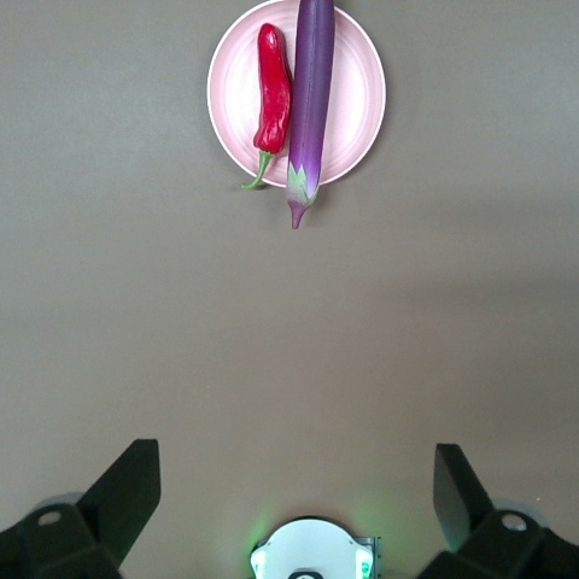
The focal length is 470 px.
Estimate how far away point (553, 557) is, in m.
0.10
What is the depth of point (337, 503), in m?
0.71
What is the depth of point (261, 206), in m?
0.58
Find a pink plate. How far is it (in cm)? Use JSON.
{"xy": [356, 105], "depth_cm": 53.7}
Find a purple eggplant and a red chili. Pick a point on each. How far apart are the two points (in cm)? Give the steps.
Purple eggplant: pixel (314, 63), depth ≈ 47.8 cm
Red chili: pixel (273, 69), depth ≈ 49.6 cm
Difference in the image plane ≈ 4.4 cm
Depth difference = 49.6 − 47.8 = 1.8 cm
Total distance = √(difference in the image plane² + depth difference²) = √(4.4² + 1.8²) = 4.8 cm
